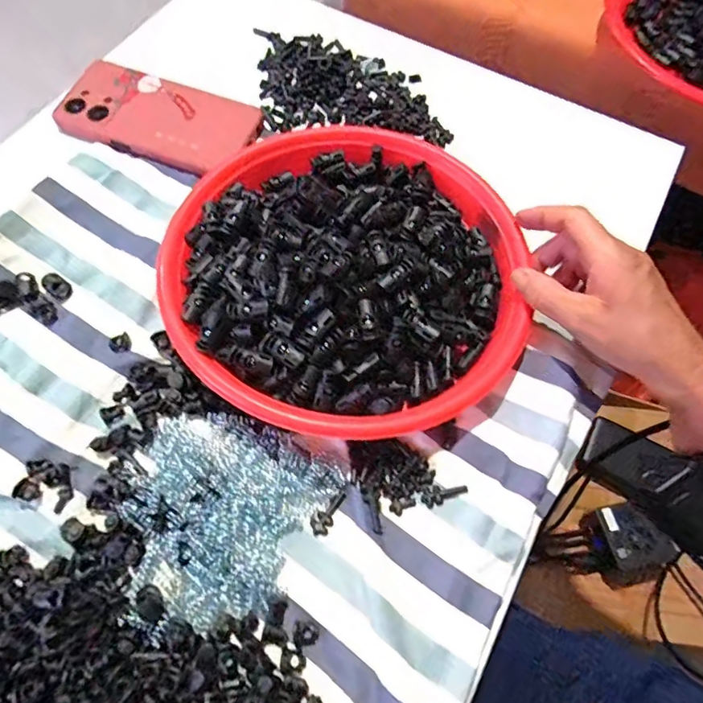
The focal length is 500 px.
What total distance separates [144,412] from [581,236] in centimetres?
30.7

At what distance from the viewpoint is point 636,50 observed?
498 millimetres

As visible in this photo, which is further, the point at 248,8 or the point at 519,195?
the point at 519,195

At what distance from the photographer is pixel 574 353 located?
1.132 feet

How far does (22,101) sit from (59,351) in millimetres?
2306

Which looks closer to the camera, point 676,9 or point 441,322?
point 441,322

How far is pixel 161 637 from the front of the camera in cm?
27.1

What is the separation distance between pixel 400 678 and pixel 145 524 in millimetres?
169

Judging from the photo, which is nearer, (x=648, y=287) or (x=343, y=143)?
(x=648, y=287)

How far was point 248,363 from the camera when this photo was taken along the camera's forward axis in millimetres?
302

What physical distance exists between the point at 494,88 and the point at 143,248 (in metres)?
0.375

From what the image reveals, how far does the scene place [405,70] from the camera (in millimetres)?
525

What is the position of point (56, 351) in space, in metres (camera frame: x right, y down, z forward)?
(-0.204, 0.000, 0.346)

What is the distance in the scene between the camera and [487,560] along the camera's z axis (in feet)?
0.974

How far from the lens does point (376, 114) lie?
1.463 feet

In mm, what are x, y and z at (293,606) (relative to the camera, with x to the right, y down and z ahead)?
(-34, 147, 288)

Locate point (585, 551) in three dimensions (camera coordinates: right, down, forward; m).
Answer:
(0.293, 0.249, 0.623)

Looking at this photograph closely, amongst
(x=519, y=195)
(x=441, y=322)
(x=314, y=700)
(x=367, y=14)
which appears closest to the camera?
(x=314, y=700)

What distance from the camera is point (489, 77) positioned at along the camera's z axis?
49.5cm

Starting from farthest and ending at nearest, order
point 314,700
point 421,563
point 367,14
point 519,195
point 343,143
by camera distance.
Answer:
point 367,14, point 519,195, point 343,143, point 421,563, point 314,700

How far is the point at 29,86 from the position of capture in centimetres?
206.2

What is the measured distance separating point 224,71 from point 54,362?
0.329 meters

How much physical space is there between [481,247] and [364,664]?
284 millimetres
